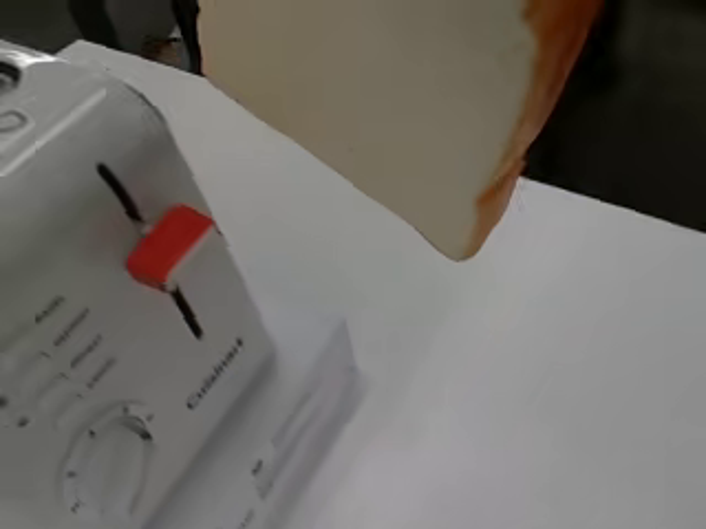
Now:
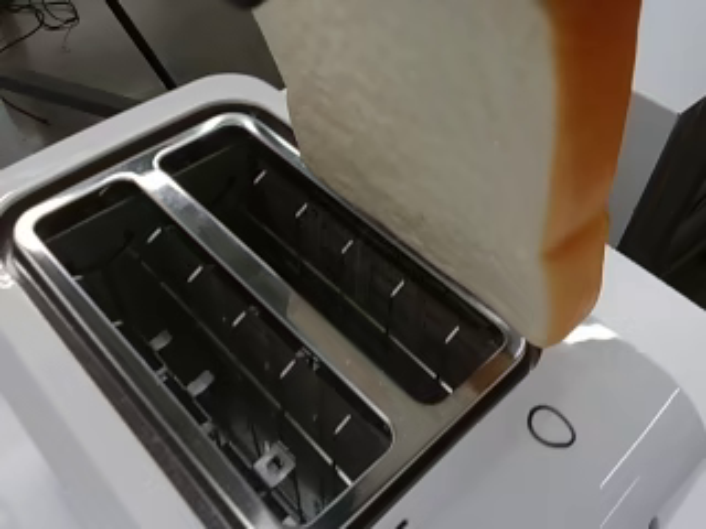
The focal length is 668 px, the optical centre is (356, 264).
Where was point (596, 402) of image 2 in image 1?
[47, 108]
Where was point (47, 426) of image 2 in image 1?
out of view
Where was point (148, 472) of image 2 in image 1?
out of view
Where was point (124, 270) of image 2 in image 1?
out of view
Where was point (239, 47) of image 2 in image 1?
hidden
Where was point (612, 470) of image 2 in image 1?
[48, 141]
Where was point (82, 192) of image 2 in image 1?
out of view
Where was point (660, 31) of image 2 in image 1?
out of view
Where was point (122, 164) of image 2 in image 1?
out of view
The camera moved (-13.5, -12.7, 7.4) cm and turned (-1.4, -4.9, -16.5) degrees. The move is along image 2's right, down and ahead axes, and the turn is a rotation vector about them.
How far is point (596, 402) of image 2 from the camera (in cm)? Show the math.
In image 1: (47, 108)
Lens distortion: small
Without the rotation = (47, 108) rotated by (1.4, 4.9, 16.5) degrees = (168, 25)
Disparity in x = 168 - 596 = -428 px
Pixels from centre = 168 - 356 = -188 px
Depth = (focal length * move right - pixels from centre * move ahead) / disparity = (668 * (-13.5) - (-188) * 7.4) / (-428) = (-9018 - (-1391.2)) / (-428) = -7626.8 / (-428) = 17.8 cm
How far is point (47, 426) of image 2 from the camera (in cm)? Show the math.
In image 1: out of view, so can't triangulate
Depth ~ 17.7 cm
